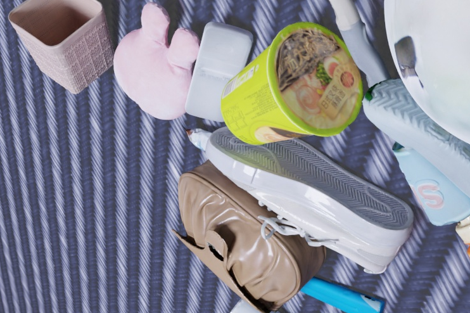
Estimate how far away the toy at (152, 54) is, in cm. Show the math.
Edges: (192, 30), (140, 107)
Actual size parallel to the image plane ≈ 11.4 cm
Size in the image = sqrt((192 - 140)^2 + (107 - 30)^2) = 93 px
Focal length ≈ 580 px
Depth = focal length * actual size / size in the image = 580 * 11.4 / 93 = 71.1 cm
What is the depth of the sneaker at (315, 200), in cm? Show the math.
Edges: (192, 130), (397, 251)
Actual size parallel to the image plane ≈ 26.4 cm
Size in the image = sqrt((397 - 192)^2 + (251 - 130)^2) = 238 px
Depth = focal length * actual size / size in the image = 580 * 26.4 / 238 = 64.3 cm
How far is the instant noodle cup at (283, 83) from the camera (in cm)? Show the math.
Edges: (222, 92), (362, 92)
Actual size parallel to the image plane ≈ 14.3 cm
Size in the image = 362 - 222 = 140 px
Depth = focal length * actual size / size in the image = 580 * 14.3 / 140 = 59.2 cm
